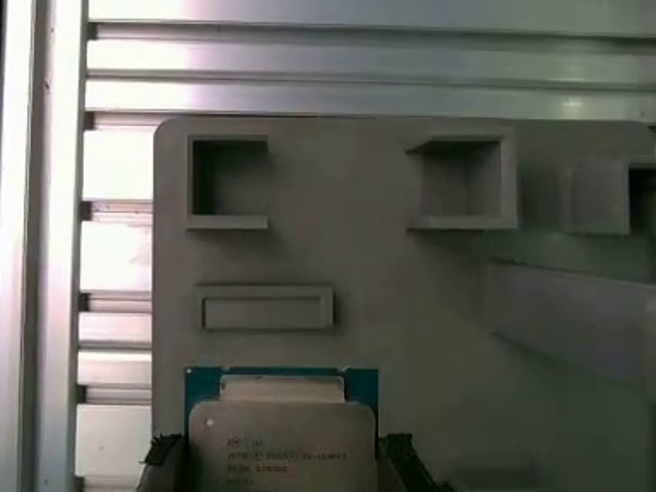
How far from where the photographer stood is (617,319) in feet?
0.63

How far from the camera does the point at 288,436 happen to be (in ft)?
0.51

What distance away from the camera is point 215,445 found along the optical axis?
154 millimetres

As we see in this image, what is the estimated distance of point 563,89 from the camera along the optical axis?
12.19 inches

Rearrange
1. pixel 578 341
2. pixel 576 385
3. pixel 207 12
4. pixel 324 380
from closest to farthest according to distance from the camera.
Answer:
1. pixel 324 380
2. pixel 578 341
3. pixel 207 12
4. pixel 576 385

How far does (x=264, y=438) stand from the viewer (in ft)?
0.51

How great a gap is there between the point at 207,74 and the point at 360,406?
0.18m

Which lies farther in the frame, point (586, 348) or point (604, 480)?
point (604, 480)

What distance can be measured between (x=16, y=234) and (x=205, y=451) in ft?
0.56

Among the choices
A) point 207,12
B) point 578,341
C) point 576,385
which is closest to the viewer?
point 578,341

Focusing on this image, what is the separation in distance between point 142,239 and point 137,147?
4.0 cm

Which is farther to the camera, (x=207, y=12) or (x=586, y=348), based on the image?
(x=207, y=12)

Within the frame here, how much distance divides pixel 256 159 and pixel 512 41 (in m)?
0.13

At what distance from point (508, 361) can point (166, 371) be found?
14.6 centimetres

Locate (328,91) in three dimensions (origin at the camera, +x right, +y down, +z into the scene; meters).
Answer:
(0.000, -0.068, 0.296)

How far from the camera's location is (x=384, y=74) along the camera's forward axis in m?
0.30

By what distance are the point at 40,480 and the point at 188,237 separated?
0.12 meters

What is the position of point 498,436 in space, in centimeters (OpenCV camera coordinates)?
(7.1, 8.1, 30.5)

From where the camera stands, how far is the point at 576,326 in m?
0.23

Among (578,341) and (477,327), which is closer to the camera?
(578,341)

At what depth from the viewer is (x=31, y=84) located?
277mm

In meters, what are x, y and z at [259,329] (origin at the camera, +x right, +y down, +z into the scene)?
(-0.029, 0.035, 0.286)

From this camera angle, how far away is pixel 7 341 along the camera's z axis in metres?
0.28
